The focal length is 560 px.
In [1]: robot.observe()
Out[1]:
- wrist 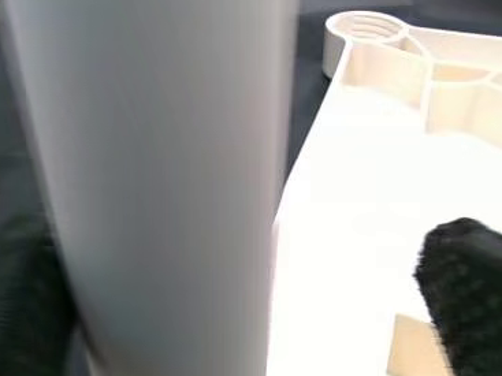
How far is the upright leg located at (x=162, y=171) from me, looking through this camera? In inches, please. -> Somewhere near 3 inches.
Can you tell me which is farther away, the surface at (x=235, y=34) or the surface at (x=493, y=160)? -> That would be the surface at (x=493, y=160).
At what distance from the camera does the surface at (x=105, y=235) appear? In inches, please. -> Approximately 3 inches.
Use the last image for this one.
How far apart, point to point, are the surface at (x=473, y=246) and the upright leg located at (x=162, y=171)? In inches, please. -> Approximately 2 inches.
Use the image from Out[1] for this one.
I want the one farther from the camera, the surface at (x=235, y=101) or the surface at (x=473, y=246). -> The surface at (x=473, y=246), it's more distant.
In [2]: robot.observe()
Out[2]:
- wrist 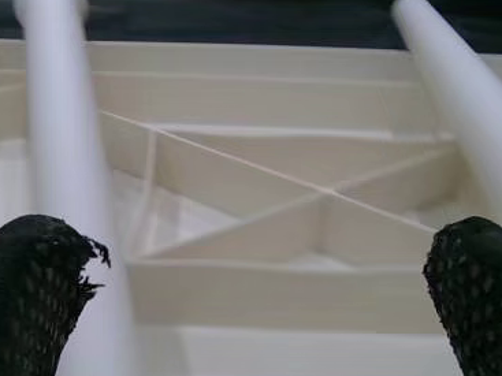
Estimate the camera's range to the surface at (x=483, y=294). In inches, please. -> Roughly 3 inches from the viewpoint.
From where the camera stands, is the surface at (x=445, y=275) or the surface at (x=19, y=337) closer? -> Should be the surface at (x=19, y=337).
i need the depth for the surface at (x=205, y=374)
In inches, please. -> It's roughly 8 inches from the lens.
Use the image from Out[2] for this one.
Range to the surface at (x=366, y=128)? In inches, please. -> Somewhere near 13 inches.
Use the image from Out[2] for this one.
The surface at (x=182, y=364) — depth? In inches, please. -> About 8 inches from the camera.
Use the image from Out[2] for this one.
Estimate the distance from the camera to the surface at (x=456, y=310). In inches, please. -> Roughly 4 inches from the viewpoint.
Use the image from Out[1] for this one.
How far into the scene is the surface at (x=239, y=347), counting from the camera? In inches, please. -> Its depth is about 3 inches.
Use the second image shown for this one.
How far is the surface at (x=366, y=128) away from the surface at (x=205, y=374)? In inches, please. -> It's about 7 inches.
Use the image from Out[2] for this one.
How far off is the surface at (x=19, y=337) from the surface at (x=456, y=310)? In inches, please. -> Estimated: 3 inches.
